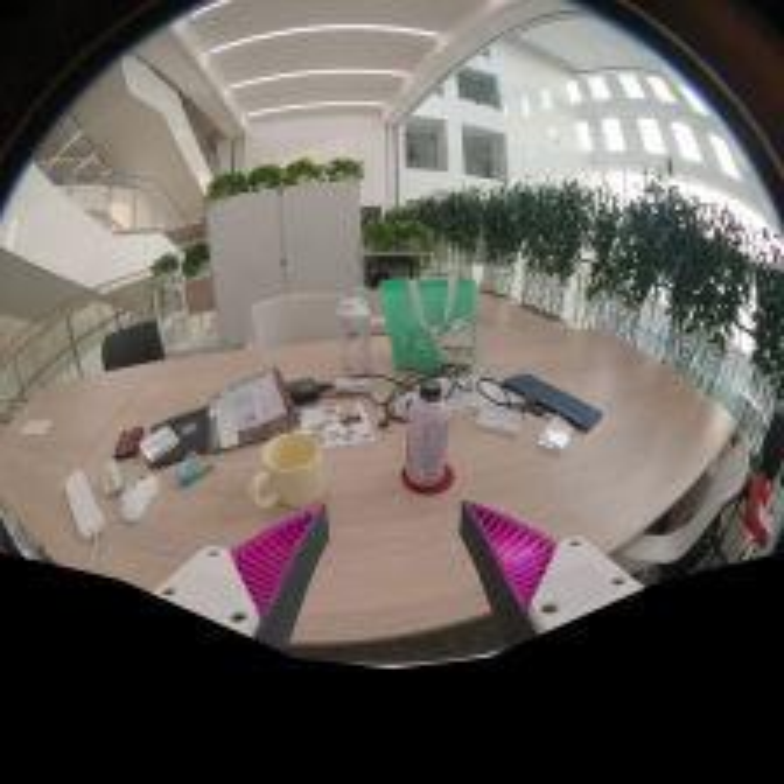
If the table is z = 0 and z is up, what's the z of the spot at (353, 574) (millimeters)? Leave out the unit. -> 0
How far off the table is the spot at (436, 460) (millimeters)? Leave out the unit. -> 55
